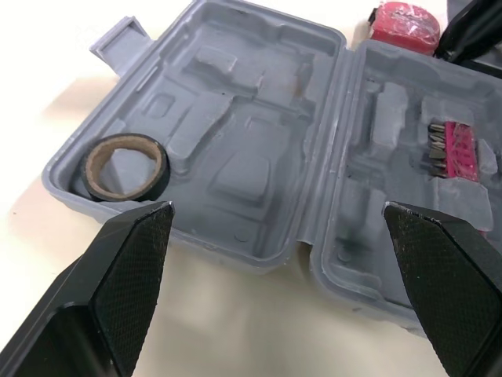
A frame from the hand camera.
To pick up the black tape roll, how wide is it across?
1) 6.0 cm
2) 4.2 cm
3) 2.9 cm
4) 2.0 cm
2)
